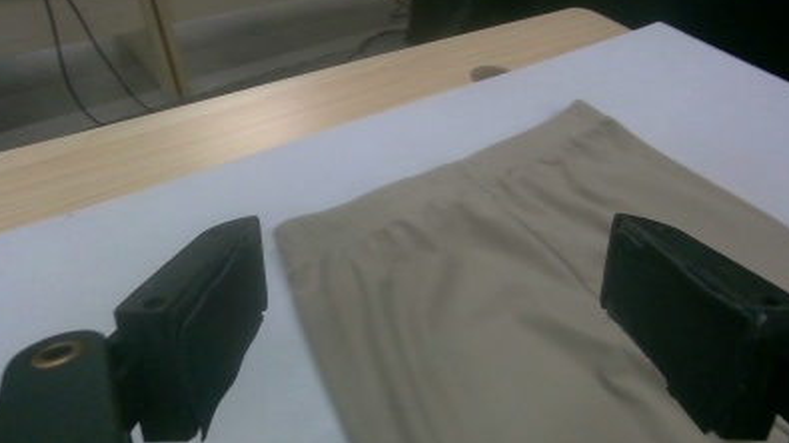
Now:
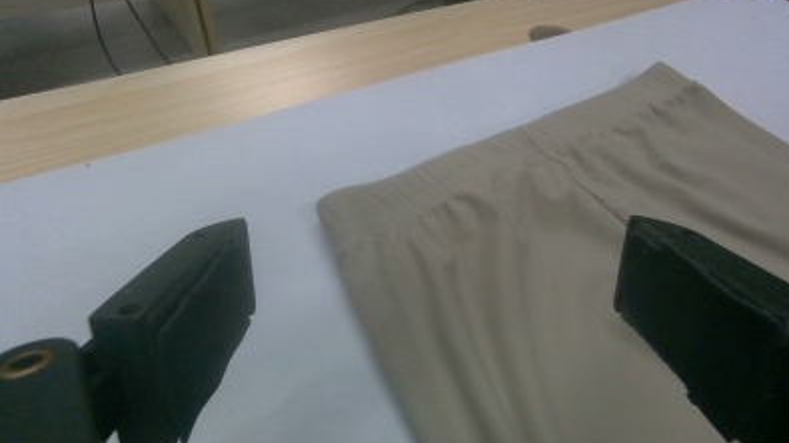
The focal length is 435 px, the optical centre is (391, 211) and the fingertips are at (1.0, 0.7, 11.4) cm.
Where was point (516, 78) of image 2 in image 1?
[455, 117]
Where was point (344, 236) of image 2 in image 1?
[296, 258]
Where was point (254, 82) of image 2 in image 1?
[222, 129]
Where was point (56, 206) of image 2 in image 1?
[41, 254]
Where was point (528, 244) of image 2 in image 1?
[457, 264]
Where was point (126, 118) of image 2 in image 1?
[103, 168]
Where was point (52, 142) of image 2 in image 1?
[32, 194]
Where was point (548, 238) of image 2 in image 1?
[476, 258]
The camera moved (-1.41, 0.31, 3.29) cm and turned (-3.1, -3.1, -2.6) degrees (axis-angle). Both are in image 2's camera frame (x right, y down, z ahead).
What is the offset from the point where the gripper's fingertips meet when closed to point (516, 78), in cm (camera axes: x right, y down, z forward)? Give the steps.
In image 1: (455, 117)
Lens distortion: small
With the camera's turn undone = (455, 117) rotated by (3.1, 3.1, 2.6) degrees = (485, 95)
Disparity in x = 485 - 516 = -31 px
Pixels from centre = 485 - 391 = 94 px
Depth = (focal length · move right - pixels from centre · move ahead) / disparity = (435 · (-1.41) - 94 · 3.29) / (-31) = (-613.35 - 309.26) / (-31) = -922.61 / (-31) = 29.8 cm
Right of the camera = (x - centre x) · depth / focal length = (516 - 391) · 29.8 / 435 = 8.6 cm
Down from the camera = (y - centre y) · depth / focal length = (78 - 211) · 29.8 / 435 = -9.1 cm
From the fingertips = (right, down, depth) - fingertips = (8.6, -9.1, 29.8) - (1.0, 0.7, 11.4) = (7.6, -9.8, 18.4) cm
If I closed now, would that point be between the fingertips? no
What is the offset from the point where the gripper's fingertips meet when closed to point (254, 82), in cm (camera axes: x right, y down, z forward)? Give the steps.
In image 1: (222, 129)
Lens distortion: small
With the camera's turn undone = (222, 129) rotated by (3.1, 3.1, 2.6) degrees = (251, 99)
Disparity in y = 99 - 82 = 17 px
Pixels from centre = 99 - 211 = -112 px
Depth = (focal length · move down - pixels from centre · move ahead) / disparity = (435 · 0.31 - (-112) · 3.29) / 17 = (134.85 - (-368.48)) / 17 = 503.33 / 17 = 29.6 cm
Right of the camera = (x - centre x) · depth / focal length = (254 - 391) · 29.6 / 435 = -9.3 cm
Down from the camera = (y - centre y) · depth / focal length = (82 - 211) · 29.6 / 435 = -8.8 cm
From the fingertips = (right, down, depth) - fingertips = (-9.3, -8.8, 29.6) - (1.0, 0.7, 11.4) = (-10.3, -9.5, 18.2) cm
If I closed now, would that point be between the fingertips? no
